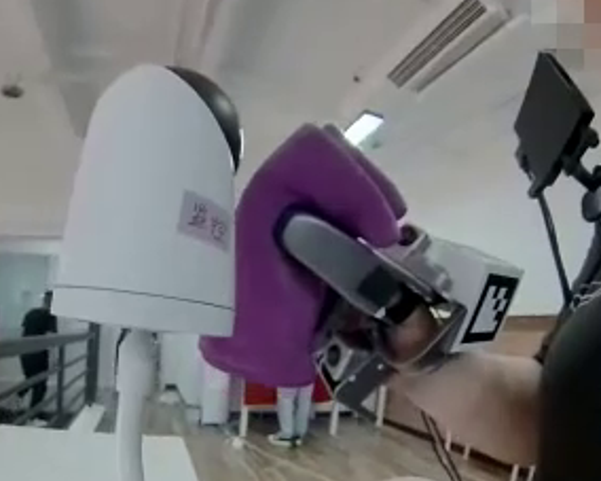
What distance separates the cloth located at [265, 308] from the camera?

That's 0.6 ft.

What's the distance from my viewpoint to point [100, 424]?

7.9 ft.

Hey, which is nearer the camera, point [149, 81] or point [212, 446]?

Point [149, 81], by the look of it.

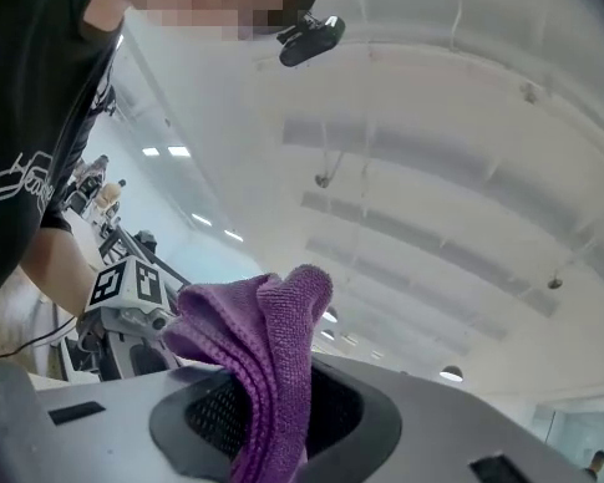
What distance separates point [135, 207] from the camera?

That's 16.4 ft.

What's the distance from my viewpoint to point [371, 172]?

9.4 ft.

Hey, which is nearer the camera, point [435, 243] or point [356, 283]?

Point [435, 243], by the look of it.

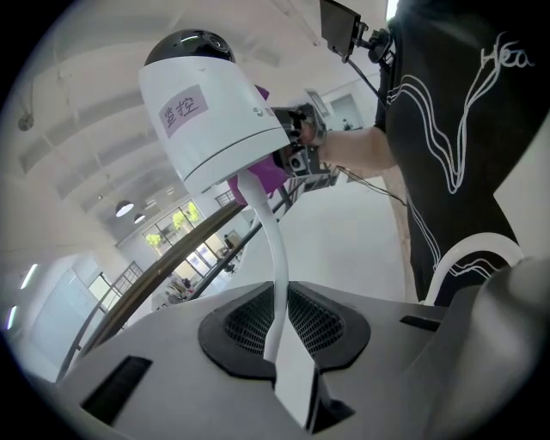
What distance separates point [161, 182] from the camera?

That's 14.4 ft.

What's the distance from my viewpoint to point [375, 227]?

1.4 ft.

Hey, which is nearer the camera, point [325, 241] or point [303, 155]?

Point [303, 155], by the look of it.

